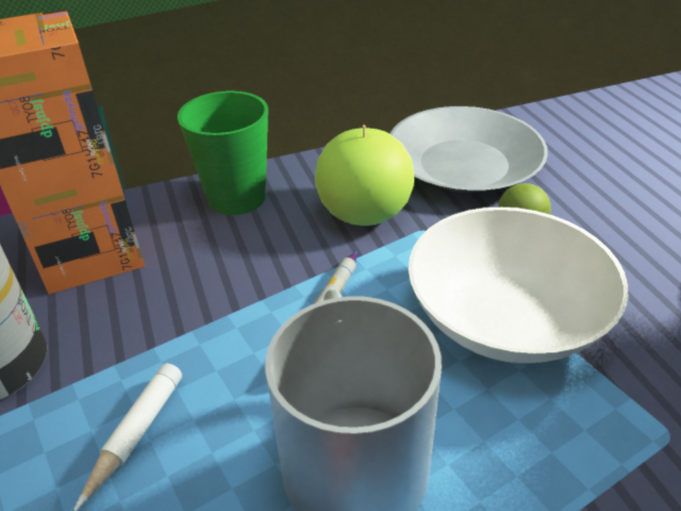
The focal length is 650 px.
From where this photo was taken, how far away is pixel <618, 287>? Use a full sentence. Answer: From the viewpoint of this photo, pixel <618, 287> is 0.442 m away.
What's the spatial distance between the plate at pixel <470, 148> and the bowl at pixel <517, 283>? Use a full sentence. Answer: In the real scene, the plate at pixel <470, 148> and the bowl at pixel <517, 283> are separated by 0.198 m, point to point.
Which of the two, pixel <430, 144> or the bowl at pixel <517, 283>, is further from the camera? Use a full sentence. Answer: When pixel <430, 144> and the bowl at pixel <517, 283> are compared by camera distance, the farther is pixel <430, 144>.
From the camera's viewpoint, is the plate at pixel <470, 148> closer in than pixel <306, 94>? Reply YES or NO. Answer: YES
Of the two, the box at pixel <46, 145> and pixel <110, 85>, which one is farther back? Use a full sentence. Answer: Comparing how far the box at pixel <46, 145> and pixel <110, 85> are from the camera, the farther is pixel <110, 85>.
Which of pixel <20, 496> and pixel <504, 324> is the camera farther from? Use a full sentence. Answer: Of pixel <20, 496> and pixel <504, 324>, the more distant from the viewpoint is pixel <504, 324>.
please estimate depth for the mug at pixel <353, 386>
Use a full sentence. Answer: The distance from the camera to the mug at pixel <353, 386> is 0.406 m.
